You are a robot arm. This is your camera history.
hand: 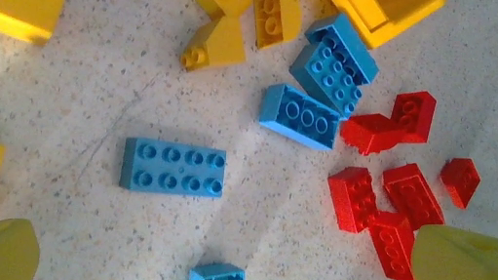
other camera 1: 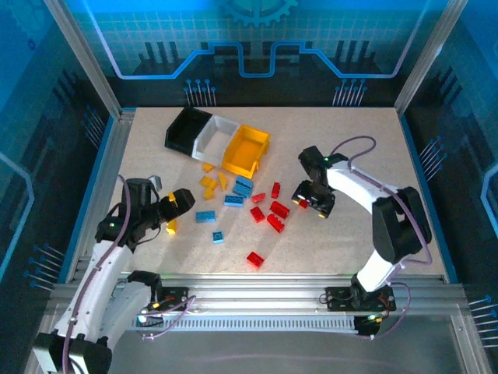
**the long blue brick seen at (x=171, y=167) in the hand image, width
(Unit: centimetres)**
3.1cm wide.

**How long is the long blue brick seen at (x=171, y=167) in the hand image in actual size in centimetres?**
Looks like 6.5cm.

